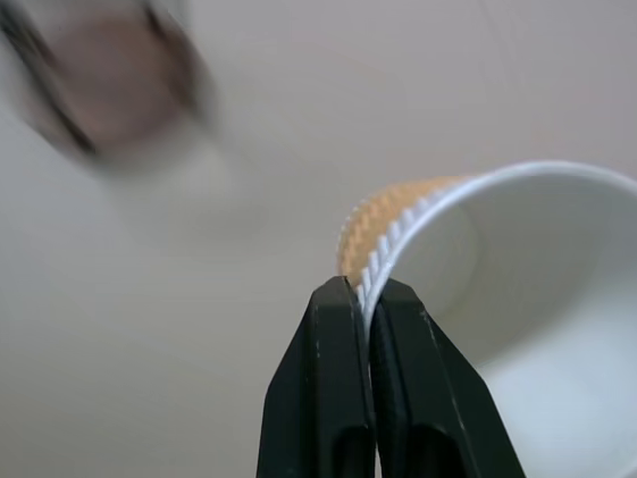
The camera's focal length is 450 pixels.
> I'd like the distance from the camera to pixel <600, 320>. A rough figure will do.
106 mm
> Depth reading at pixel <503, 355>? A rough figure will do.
127 mm
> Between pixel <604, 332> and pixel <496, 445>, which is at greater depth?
pixel <604, 332>
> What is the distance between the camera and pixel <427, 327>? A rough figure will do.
73 mm
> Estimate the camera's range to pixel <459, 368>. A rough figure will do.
67 mm
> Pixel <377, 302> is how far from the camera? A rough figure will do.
78 mm
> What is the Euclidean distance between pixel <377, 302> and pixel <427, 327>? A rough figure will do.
10 mm
